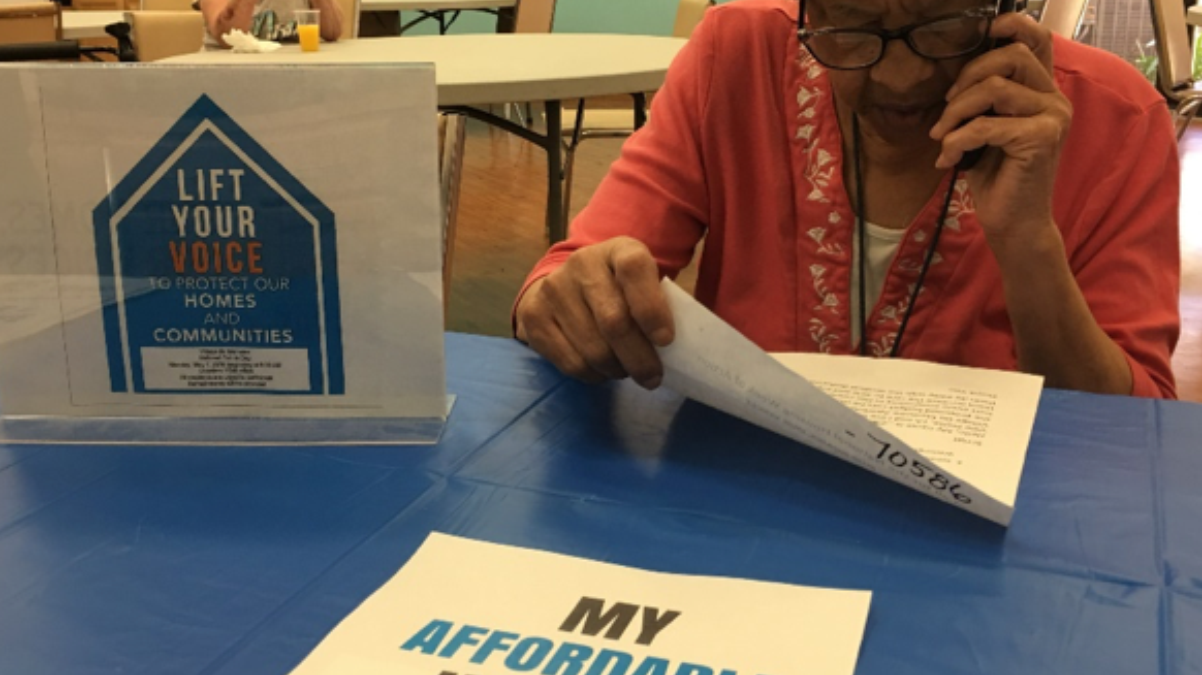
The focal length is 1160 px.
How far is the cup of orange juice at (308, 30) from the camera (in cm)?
300.6
